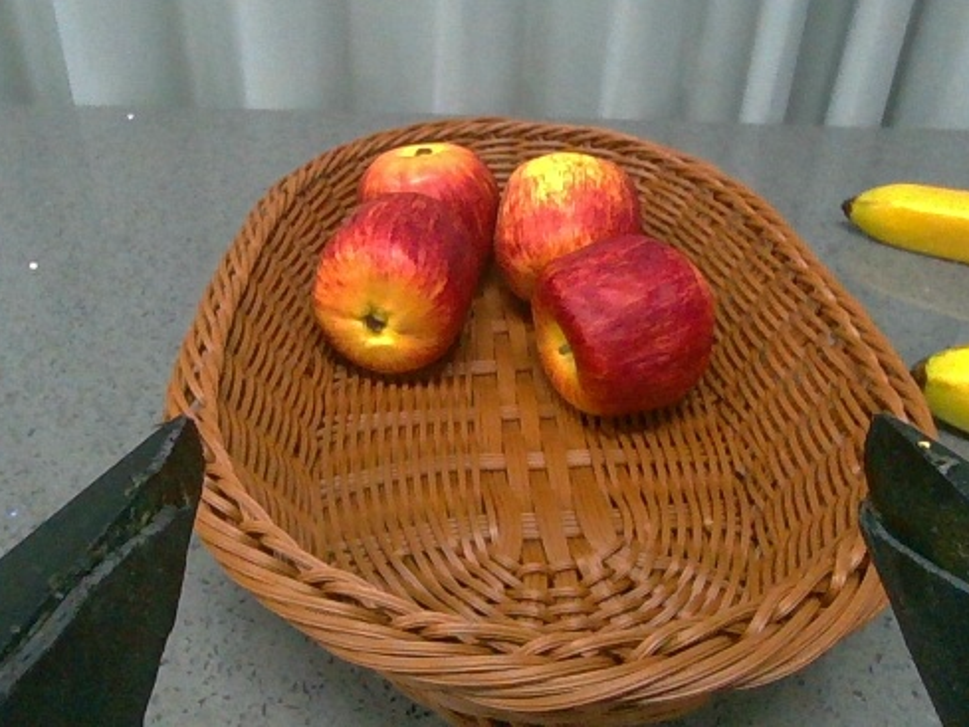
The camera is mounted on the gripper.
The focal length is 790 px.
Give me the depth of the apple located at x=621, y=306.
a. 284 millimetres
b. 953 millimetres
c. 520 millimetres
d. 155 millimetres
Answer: a.
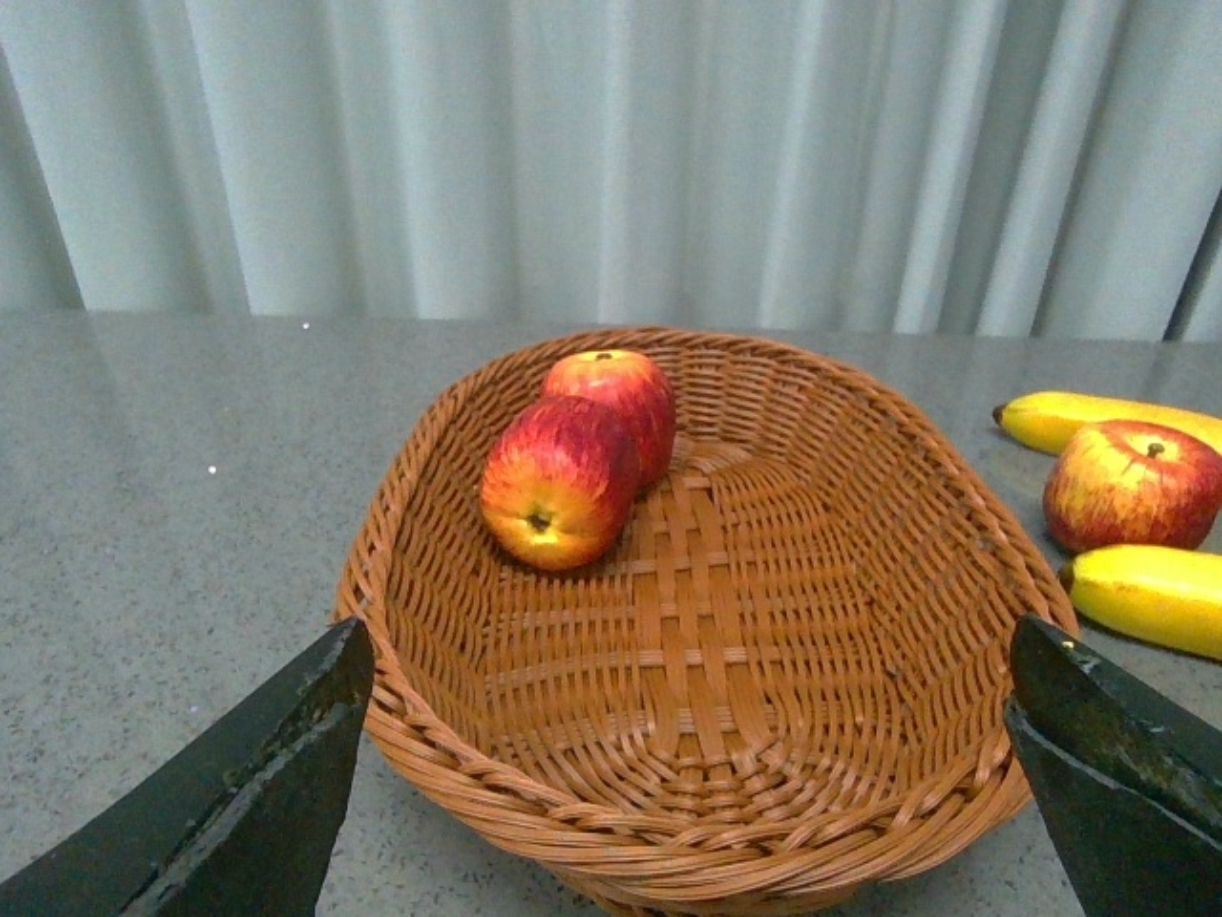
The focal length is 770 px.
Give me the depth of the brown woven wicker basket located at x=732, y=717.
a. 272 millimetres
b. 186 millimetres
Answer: a.
